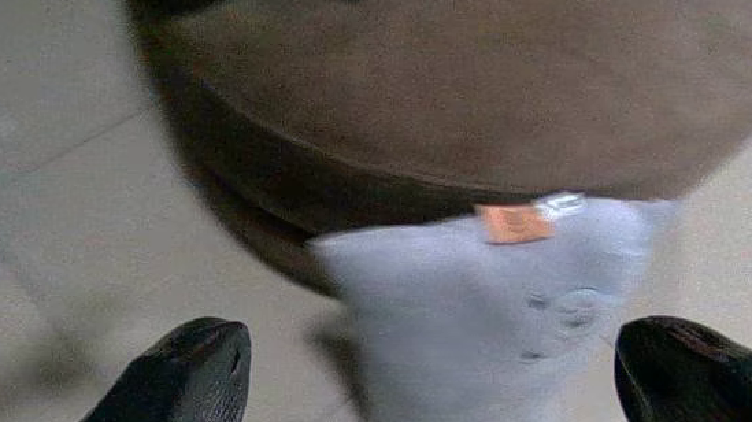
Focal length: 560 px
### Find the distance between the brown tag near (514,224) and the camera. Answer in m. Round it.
approximately 0.45m

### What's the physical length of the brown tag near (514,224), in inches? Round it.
approximately 2in

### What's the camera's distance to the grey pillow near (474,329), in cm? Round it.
approximately 45cm

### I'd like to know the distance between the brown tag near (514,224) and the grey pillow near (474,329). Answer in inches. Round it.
approximately 4in

